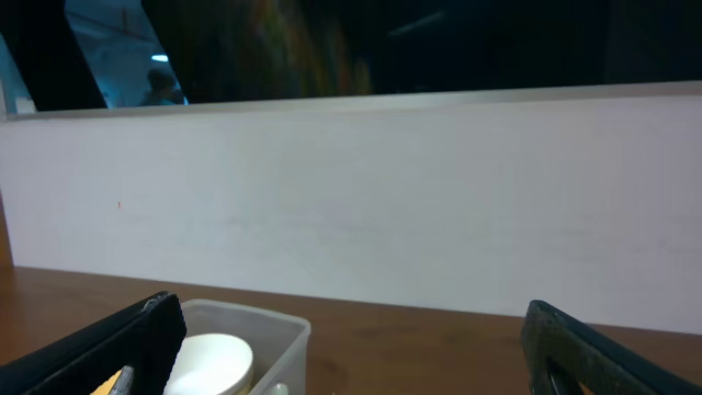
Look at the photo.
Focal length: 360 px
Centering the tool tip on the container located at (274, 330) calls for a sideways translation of 88 mm left.
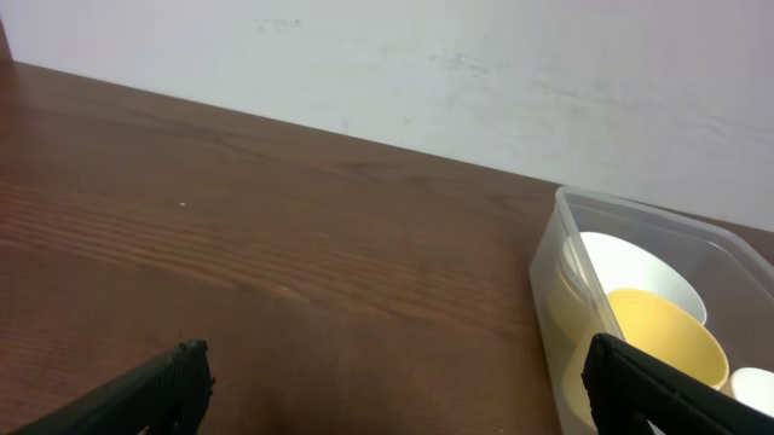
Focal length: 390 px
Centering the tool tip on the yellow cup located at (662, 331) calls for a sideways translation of 187 mm right.
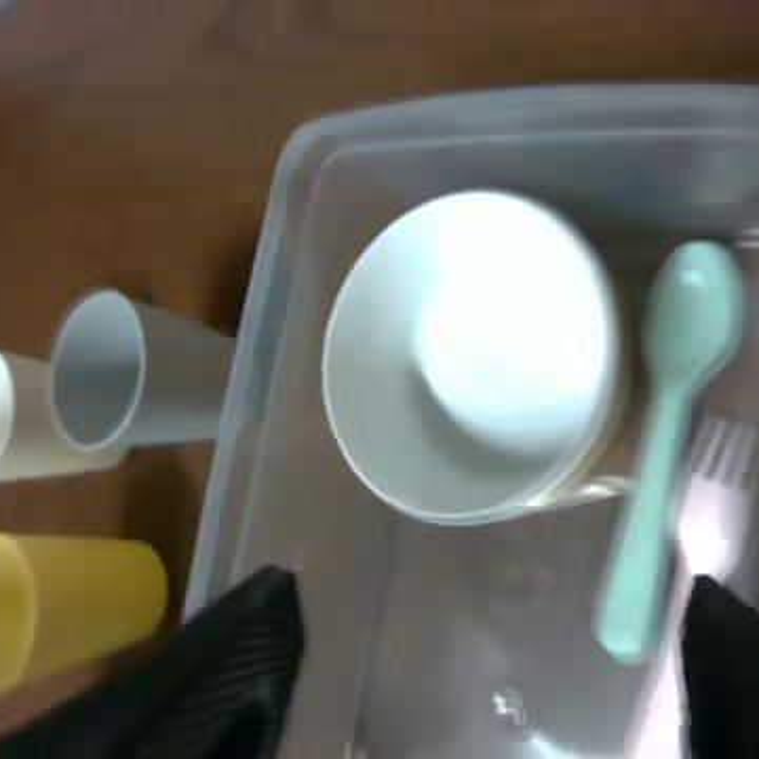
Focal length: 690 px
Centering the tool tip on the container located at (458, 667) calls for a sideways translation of 12 mm left.
